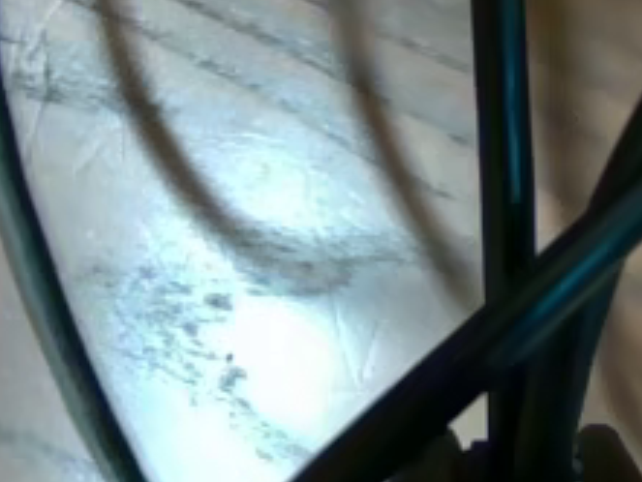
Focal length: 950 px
farthest of the surface at x=222, y=355 and the surface at x=27, y=36: surface at x=222, y=355
the surface at x=143, y=431 camera distance (cm): 17
the surface at x=245, y=33 depth (cm): 14
the surface at x=565, y=62 depth (cm): 14
measured distance the surface at x=416, y=126 to the surface at x=245, y=33 (cm): 3
the surface at x=143, y=431 / the surface at x=222, y=355 distance (cm): 2
Euclidean the surface at x=565, y=62–the surface at x=27, y=36 (cm): 8
the surface at x=623, y=21 distance from lens (cm): 13
